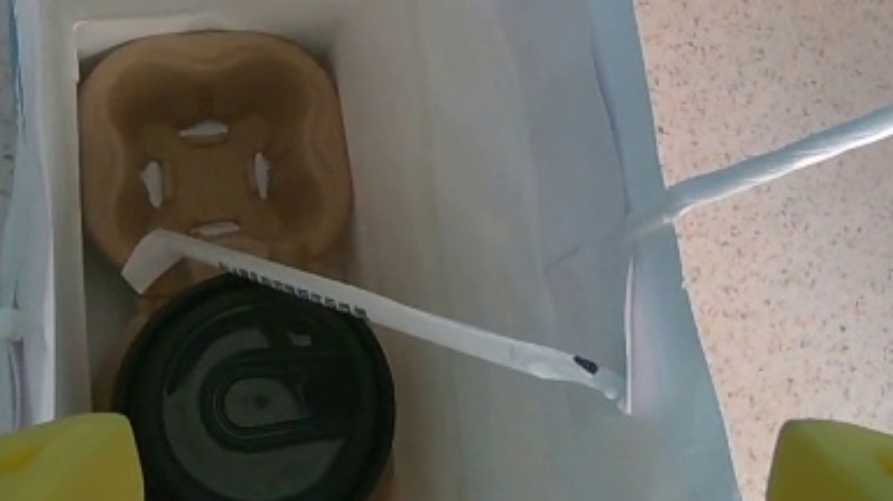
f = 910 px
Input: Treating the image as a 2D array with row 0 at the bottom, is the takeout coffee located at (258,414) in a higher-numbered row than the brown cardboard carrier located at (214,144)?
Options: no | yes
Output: no
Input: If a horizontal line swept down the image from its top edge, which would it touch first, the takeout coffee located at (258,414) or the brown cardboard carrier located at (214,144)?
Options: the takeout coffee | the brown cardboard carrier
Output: the brown cardboard carrier
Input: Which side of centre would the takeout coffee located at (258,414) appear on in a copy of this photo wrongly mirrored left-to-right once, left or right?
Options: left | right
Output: right
